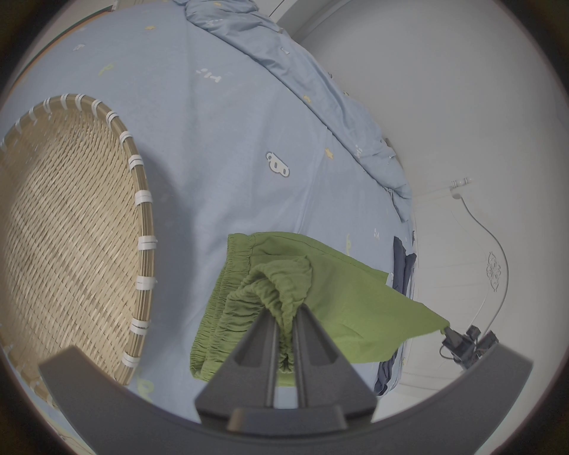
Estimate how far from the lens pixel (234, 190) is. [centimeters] Roughly 19.6 centimeters.
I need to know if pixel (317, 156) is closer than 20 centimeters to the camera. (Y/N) N.
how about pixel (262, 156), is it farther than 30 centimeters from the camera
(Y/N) N.
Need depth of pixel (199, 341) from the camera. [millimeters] Roughly 125 millimeters.
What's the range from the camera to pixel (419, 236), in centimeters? Roughly 91.0 centimeters.
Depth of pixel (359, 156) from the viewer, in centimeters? Roughly 47.1 centimeters.
